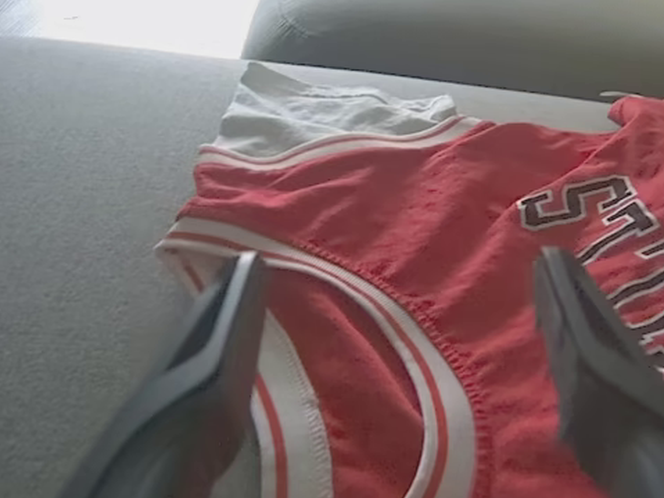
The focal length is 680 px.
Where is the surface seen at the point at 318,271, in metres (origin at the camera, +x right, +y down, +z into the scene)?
(-0.005, 0.008, 0.268)

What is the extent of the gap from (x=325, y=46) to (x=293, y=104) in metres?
0.254

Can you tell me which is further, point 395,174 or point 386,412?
point 395,174

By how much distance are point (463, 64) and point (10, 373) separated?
0.521 meters

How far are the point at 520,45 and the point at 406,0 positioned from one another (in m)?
0.123

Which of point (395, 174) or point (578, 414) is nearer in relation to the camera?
point (578, 414)

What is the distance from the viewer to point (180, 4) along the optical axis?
1.592m

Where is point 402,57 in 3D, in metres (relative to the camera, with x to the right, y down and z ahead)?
(0.069, -0.185, 0.643)

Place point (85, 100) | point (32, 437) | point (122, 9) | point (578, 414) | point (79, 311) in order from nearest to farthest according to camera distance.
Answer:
point (578, 414), point (32, 437), point (79, 311), point (85, 100), point (122, 9)

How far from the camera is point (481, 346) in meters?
0.253

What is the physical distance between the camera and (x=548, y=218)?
1.004 ft

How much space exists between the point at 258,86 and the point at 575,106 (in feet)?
0.747

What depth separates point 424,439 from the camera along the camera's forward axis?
8.45 inches

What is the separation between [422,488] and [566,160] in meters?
0.232

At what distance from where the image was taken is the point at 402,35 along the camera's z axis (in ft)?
2.109

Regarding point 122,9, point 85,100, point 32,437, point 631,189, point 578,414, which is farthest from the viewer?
point 122,9

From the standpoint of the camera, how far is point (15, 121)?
14.57 inches

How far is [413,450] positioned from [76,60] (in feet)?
1.152

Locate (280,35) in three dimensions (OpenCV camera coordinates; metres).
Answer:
(-0.049, -0.209, 0.661)

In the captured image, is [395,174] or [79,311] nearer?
[79,311]

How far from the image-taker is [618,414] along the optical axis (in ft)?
0.236

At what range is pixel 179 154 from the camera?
0.352m

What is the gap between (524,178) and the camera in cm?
34.9
